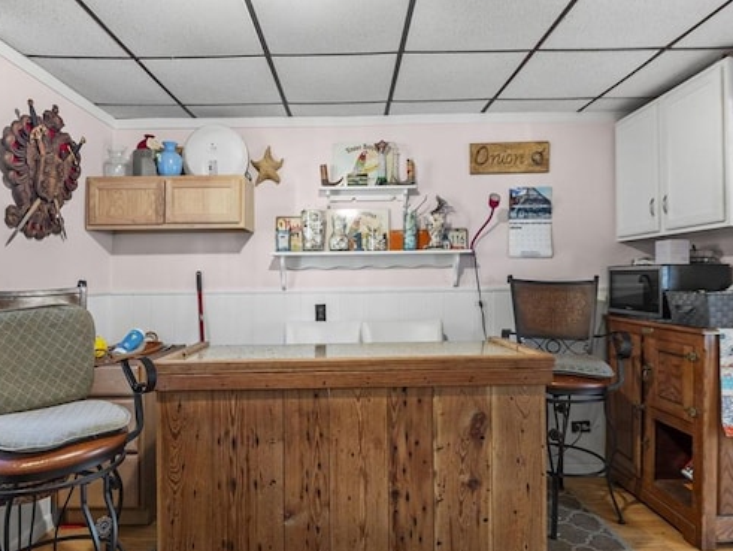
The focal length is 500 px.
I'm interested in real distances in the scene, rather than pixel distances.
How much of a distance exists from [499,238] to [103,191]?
2.70 meters

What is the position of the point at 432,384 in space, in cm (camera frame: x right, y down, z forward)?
(25, 41, 190)

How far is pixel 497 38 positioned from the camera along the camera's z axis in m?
2.47

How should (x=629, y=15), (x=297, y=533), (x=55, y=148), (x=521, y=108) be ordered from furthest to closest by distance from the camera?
(x=521, y=108) → (x=55, y=148) → (x=629, y=15) → (x=297, y=533)

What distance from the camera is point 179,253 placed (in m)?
3.65

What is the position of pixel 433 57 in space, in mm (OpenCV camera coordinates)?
(353, -1143, 2681)

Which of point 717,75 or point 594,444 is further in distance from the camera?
point 594,444

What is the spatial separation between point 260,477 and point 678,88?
9.89 feet

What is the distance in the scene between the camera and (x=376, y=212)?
360cm

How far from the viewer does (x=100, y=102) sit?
3.28 meters

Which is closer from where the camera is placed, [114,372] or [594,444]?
[114,372]

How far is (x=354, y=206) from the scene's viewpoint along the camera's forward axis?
3643 mm

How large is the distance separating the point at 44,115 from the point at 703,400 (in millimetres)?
3737

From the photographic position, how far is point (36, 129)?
2.69 m

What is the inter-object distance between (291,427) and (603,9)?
7.25ft

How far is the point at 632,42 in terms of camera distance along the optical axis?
2549 mm

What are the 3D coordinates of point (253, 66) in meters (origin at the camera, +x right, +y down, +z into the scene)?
(-0.62, -1.13, 2.76)

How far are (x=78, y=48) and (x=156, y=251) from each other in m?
1.47

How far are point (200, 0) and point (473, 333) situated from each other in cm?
262

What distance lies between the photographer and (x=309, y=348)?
215cm

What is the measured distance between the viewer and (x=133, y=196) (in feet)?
10.7

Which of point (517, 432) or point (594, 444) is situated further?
point (594, 444)

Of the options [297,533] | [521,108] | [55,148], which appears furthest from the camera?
[521,108]
